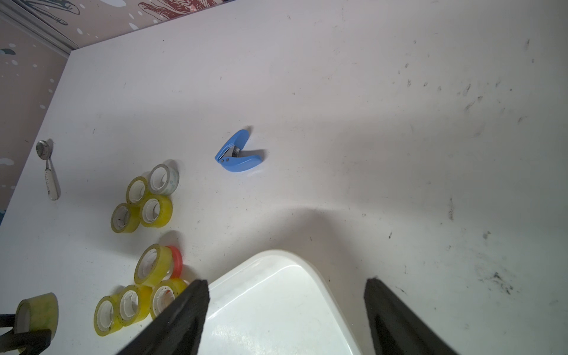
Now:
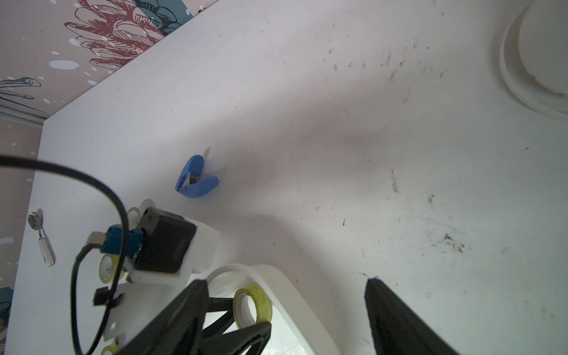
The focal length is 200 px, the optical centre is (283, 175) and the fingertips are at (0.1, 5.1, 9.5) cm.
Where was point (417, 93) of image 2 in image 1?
[491, 131]
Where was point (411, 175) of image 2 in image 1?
[471, 207]
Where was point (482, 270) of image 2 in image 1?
[527, 316]
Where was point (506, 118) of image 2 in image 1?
out of view
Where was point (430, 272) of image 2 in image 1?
[473, 304]
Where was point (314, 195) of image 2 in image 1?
[363, 201]
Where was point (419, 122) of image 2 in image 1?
[488, 159]
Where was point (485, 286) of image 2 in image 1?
[527, 332]
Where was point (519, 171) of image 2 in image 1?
out of view
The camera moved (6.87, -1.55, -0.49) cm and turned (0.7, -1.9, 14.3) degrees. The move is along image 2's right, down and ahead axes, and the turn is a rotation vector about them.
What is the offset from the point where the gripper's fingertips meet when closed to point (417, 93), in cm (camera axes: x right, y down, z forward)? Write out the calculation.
Match in image 1: (491, 131)
Lens distortion: small
Without the rotation = (491, 131) rotated by (-0.7, 1.9, -14.3) degrees = (486, 80)
Parallax in x = 486 - 417 = 69 px
Pixels from centre = 486 - 283 = 203 px
Depth = (focal length × move right - pixels from centre × move ahead) / parallax = (200 × 6.87 - 203 × (-0.49)) / 69 = (1374 - (-99.47)) / 69 = 1473.47 / 69 = 21.4 cm
Right of the camera ≈ 14.4 cm
Down from the camera ≈ -8.2 cm
From the fingertips = (right, down, depth) - fingertips = (14.4, -8.2, 21.4) - (0.1, 5.1, 9.5) = (14.3, -13.3, 11.9) cm
Between the fingers? no
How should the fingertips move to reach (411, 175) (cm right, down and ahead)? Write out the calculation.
Match in image 1: (471, 207)
Lens distortion: small
Without the rotation = (471, 207) rotated by (-0.7, 1.9, -14.3) degrees = (486, 161)
Parallax in x = 486 - 411 = 75 px
Pixels from centre = 486 - 283 = 203 px
Depth = (focal length × move right - pixels from centre × move ahead) / parallax = (200 × 6.87 - 203 × (-0.49)) / 75 = (1374 - (-99.47)) / 75 = 1473.47 / 75 = 19.6 cm
Right of the camera = (x - centre x) × depth / focal length = (411 - 283) × 19.6 / 200 = 12.5 cm
Down from the camera = (y - centre y) × depth / focal length = (175 - 175) × 19.6 / 200 = 0.0 cm
From the fingertips = (right, down, depth) - fingertips = (12.5, 0.0, 19.6) - (0.1, 5.1, 9.5) = (12.4, -5.1, 10.1) cm
Between the fingers? no
